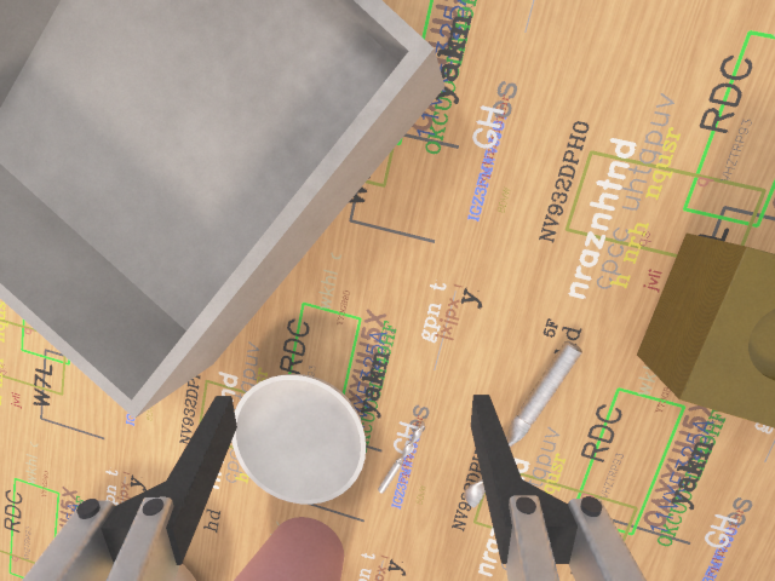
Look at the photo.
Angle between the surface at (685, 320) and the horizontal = 90 deg
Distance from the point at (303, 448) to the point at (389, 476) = 5.9 cm
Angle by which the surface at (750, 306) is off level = 0 deg
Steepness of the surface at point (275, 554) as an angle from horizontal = 82 deg
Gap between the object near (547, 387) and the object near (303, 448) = 6.9 cm
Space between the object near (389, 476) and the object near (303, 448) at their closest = 2.6 cm
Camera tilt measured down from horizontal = 75 deg
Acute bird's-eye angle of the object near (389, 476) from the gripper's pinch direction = 61 deg
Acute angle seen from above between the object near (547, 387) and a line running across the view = 62 deg
